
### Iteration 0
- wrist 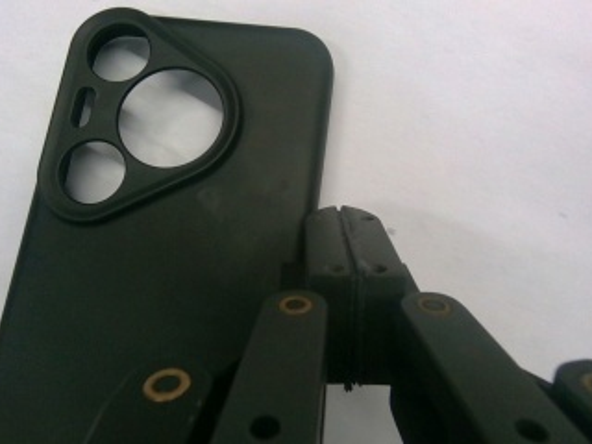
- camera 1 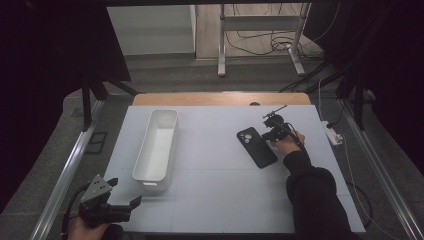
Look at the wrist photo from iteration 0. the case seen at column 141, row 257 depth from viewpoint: 94 mm
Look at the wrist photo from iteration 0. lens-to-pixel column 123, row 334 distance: 91 mm

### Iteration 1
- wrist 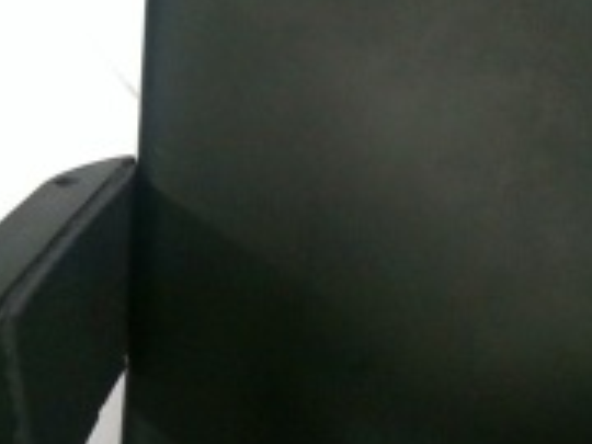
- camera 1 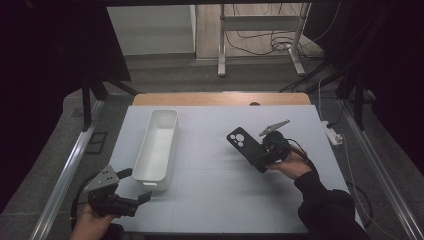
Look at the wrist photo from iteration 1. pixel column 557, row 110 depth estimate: 80 mm
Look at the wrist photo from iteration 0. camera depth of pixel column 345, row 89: 122 mm
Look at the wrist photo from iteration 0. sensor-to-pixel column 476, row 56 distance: 122 mm
